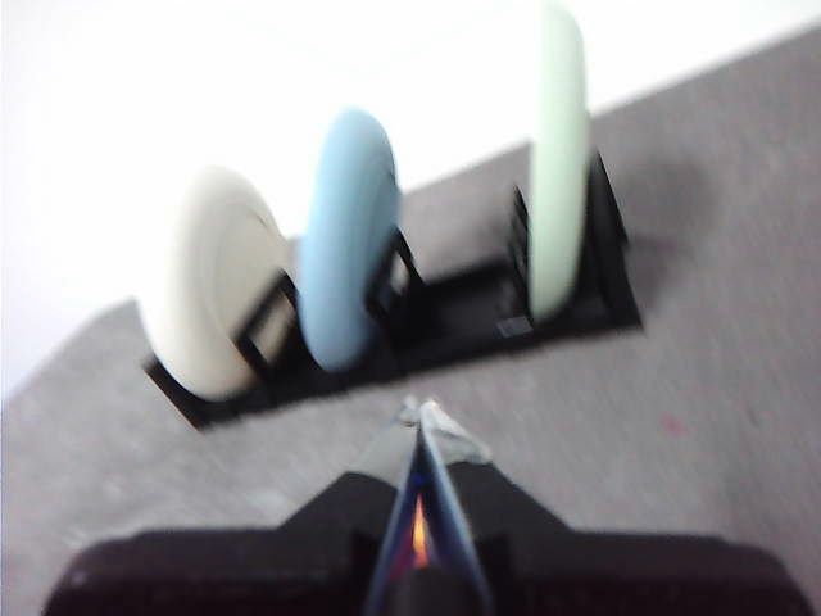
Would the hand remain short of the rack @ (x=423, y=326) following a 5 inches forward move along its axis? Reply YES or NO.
YES
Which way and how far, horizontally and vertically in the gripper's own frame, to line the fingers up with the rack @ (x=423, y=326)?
right by 0.1 inches, then down by 4.9 inches
